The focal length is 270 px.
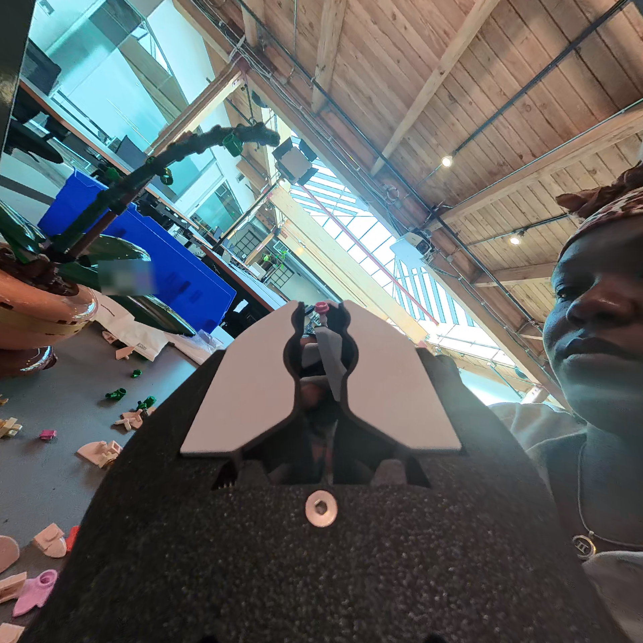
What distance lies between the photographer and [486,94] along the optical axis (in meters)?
2.45

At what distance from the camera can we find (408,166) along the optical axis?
3804mm

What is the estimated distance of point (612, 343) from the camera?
219 mm

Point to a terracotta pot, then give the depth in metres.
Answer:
(38, 306), 0.152 metres

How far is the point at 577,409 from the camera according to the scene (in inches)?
9.84

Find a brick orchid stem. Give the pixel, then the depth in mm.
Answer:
(173,153), 162 mm

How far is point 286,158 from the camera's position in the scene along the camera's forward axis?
2.09 meters

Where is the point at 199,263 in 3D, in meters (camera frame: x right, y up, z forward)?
(-0.281, 0.134, 0.623)

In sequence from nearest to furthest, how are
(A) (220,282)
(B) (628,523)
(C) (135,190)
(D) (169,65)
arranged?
(C) (135,190)
(B) (628,523)
(A) (220,282)
(D) (169,65)

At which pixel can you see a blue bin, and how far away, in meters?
(156, 236), 0.420 meters

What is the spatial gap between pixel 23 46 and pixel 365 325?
1.091 ft

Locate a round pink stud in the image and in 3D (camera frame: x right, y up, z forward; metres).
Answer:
(320, 307), at (0.000, 0.008, 0.147)

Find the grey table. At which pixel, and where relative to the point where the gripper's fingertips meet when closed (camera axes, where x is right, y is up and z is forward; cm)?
[42, 487], offset (-15.3, -10.0, 0.3)

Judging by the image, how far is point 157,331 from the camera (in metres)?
0.37

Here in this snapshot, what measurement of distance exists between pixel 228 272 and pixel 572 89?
2.86 m

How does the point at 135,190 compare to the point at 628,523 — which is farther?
the point at 628,523

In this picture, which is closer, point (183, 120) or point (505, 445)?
point (505, 445)

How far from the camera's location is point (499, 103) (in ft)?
7.97

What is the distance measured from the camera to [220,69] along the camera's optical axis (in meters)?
4.56

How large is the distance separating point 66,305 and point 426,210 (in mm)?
4665

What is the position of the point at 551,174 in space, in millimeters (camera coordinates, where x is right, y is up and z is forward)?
(2180, 1394, 2555)

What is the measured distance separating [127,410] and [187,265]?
26.8 cm
